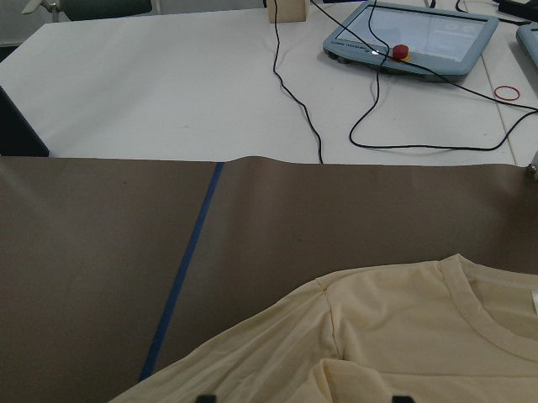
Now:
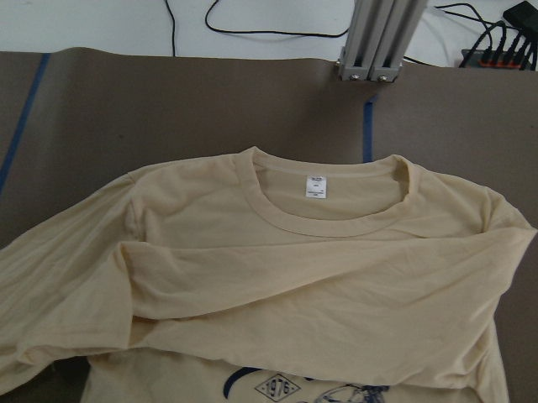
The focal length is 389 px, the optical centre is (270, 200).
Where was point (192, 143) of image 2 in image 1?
[382, 249]
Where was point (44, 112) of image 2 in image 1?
[222, 215]
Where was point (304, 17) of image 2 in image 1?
[451, 132]
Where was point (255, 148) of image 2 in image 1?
[458, 255]
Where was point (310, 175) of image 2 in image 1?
[535, 289]
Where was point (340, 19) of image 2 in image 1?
[489, 134]
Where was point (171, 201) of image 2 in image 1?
[369, 312]
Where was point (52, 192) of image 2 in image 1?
[233, 297]
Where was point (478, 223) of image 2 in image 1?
out of view
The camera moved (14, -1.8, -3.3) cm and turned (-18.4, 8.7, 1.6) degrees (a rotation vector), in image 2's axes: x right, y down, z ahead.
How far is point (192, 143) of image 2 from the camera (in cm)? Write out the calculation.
Match in image 1: (382, 249)
Lens distortion: small
With the camera's turn undone = (382, 249) rotated by (18.4, -8.7, -1.6) degrees = (320, 121)
Disparity in x = 320 − 192 = 128 px
Pixels from centre = 320 − 270 = 50 px
Depth = (focal length × move right − pixels from centre × move ahead) / disparity = (389 × 14 − 50 × (-3.3)) / 128 = (5446 − (-165)) / 128 = 5611 / 128 = 43.8 cm
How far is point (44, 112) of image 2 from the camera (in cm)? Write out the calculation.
Match in image 1: (222, 215)
Lens distortion: small
With the camera's turn undone = (222, 215) rotated by (18.4, -8.7, -1.6) degrees = (155, 88)
Disparity in x = 155 − 44 = 111 px
Pixels from centre = 155 − 270 = -115 px
Depth = (focal length × move right − pixels from centre × move ahead) / disparity = (389 × 14 − (-115) × (-3.3)) / 111 = (5446 − 379.5) / 111 = 5066.5 / 111 = 45.6 cm
